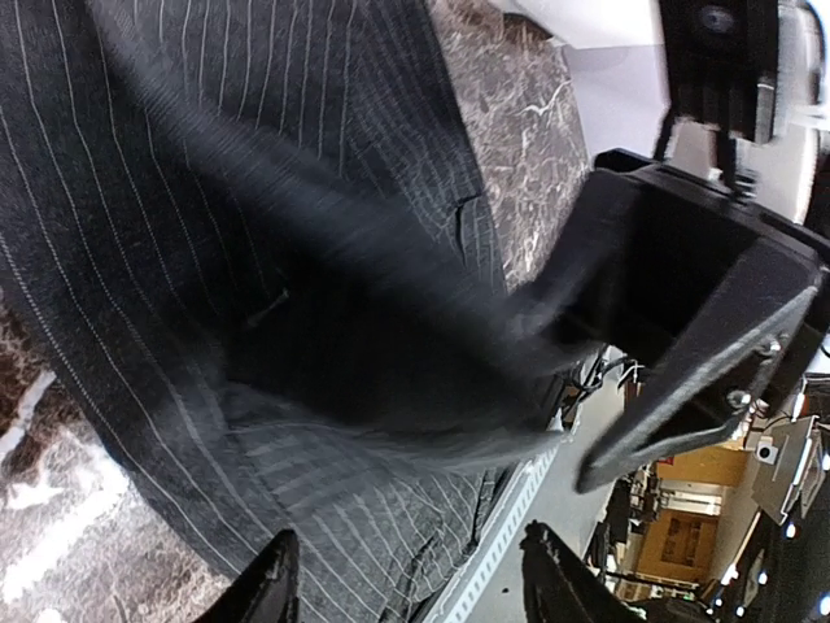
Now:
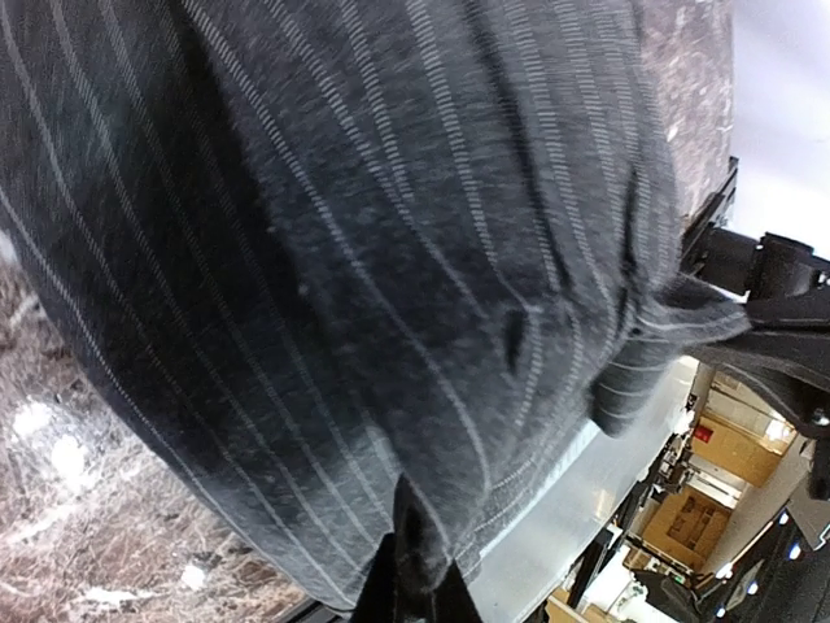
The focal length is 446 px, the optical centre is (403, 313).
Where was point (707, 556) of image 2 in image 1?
[708, 566]
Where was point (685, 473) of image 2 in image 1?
[656, 499]
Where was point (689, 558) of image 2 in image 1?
[691, 575]
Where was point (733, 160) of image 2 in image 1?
hidden
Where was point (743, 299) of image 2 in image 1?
hidden
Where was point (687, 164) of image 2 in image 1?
hidden
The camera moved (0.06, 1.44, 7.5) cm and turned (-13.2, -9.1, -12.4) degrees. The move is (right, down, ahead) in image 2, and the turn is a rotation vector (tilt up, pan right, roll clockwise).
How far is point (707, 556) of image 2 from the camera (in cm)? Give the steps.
Same point in image 1: (708, 566)
Lens distortion: too large to triangulate
Estimated depth ≈ 423.2 cm
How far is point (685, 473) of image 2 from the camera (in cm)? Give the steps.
Same point in image 1: (656, 499)
Lens distortion: too large to triangulate
Estimated depth ≈ 311.3 cm
